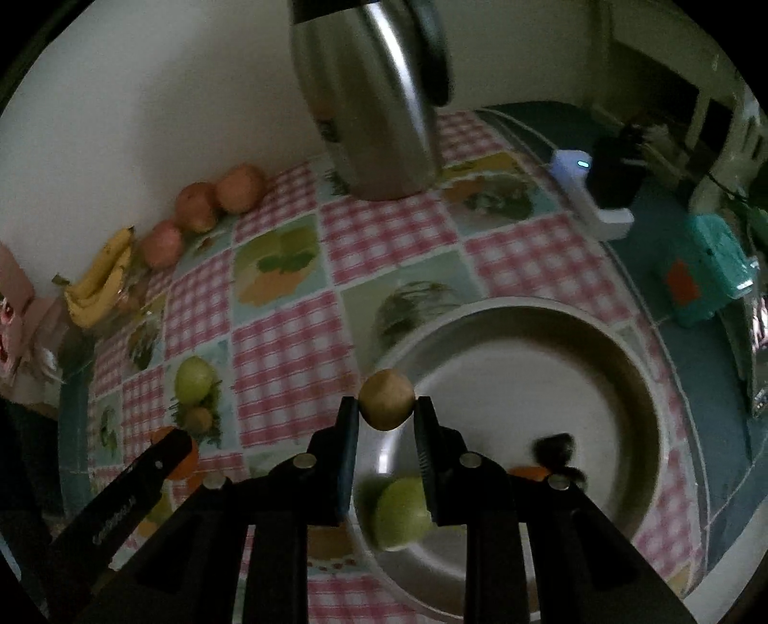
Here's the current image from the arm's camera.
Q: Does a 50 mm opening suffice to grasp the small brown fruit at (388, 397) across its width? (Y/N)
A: Y.
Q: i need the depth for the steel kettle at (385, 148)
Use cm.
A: 24 cm.
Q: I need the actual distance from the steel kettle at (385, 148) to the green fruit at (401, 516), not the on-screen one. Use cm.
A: 30 cm.
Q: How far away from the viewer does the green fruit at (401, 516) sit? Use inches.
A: 6 in.
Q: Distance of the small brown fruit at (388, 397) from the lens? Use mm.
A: 118 mm.
